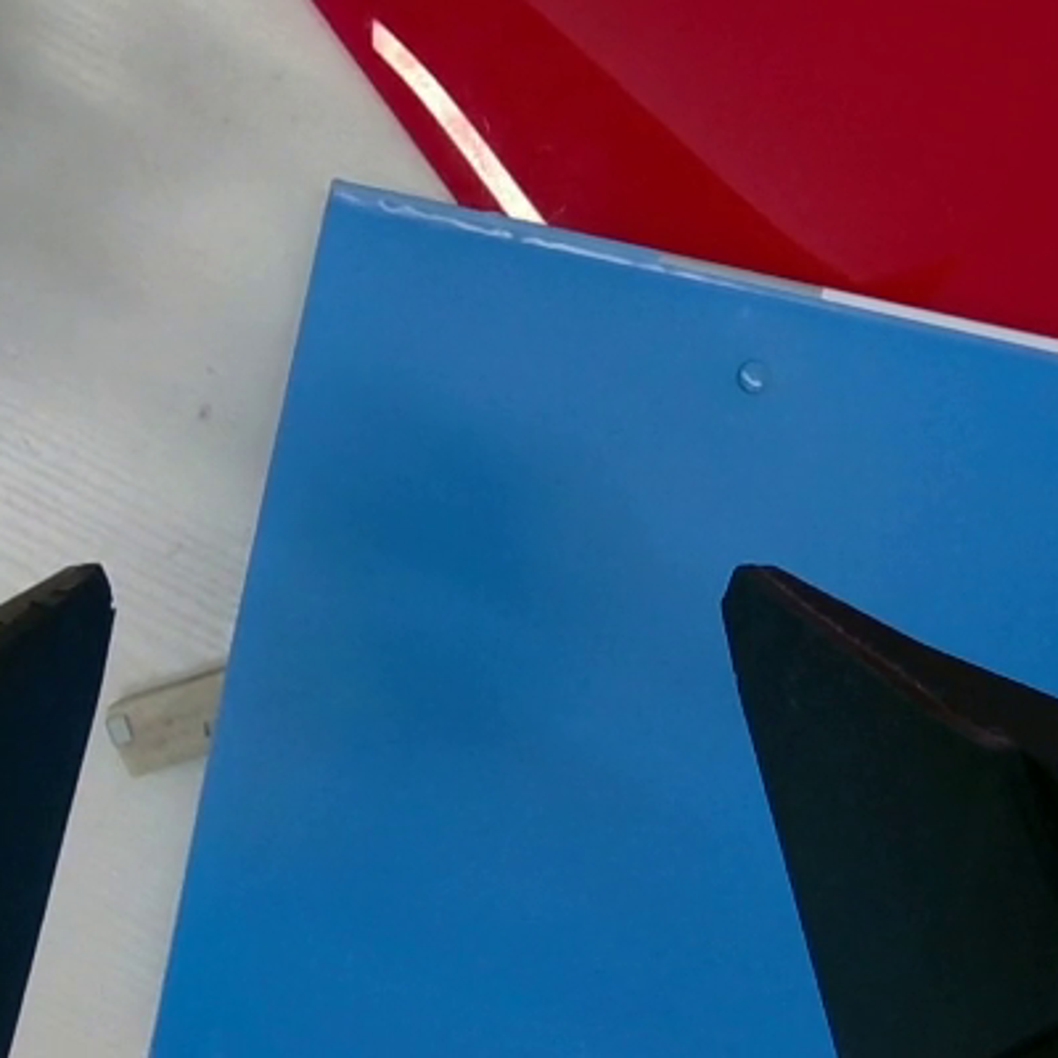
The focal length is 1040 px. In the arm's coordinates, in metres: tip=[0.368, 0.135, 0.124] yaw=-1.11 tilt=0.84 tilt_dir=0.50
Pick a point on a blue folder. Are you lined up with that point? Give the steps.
Blue folder: at (488, 831)
Going straight down, the gripper lands at: (438, 522)
Error right in the image ≈ 0.012 m
Error up in the image ≈ -0.081 m
Image right, in the arm's axes = (cos(yaw), sin(yaw)) = (cos(-1.11), sin(-1.11)) = (0.445, -0.896)
Image up, in the arm's axes = (-sin(yaw), cos(yaw)) = (0.896, 0.445)
Move = error right * image right + error up * image up = 0.012 * (0.445, -0.896) + (-0.081) * (0.896, 0.445) = (-0.067, -0.047) m
New position = tip + move = (0.368, 0.135) + (-0.067, -0.047) = (0.301, 0.088) m
Length of the move = sqrt((-0.067)^2 + (-0.047)^2) = 0.082 m
Lined up (within 0.02 m)? 0.082 >= 0.02, so no
